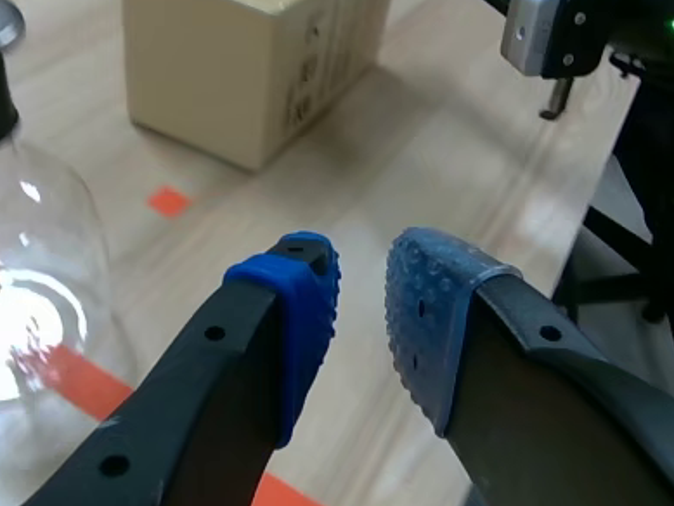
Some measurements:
How much further from the lens than the surface at (37, 196) is the surface at (638, 312)?
Answer: Just about 1119 mm.
From where this photo was taken, how far away is the surface at (26, 307)?
Answer: 248 mm.
Report the depth value at the surface at (434, 465).
Answer: Approximately 291 mm.
The surface at (191, 421) or the surface at (413, 87), farther from camera?
Answer: I think the surface at (413, 87).
how far between the surface at (26, 307) and the surface at (37, 196)
Answer: They're about 42 mm apart.
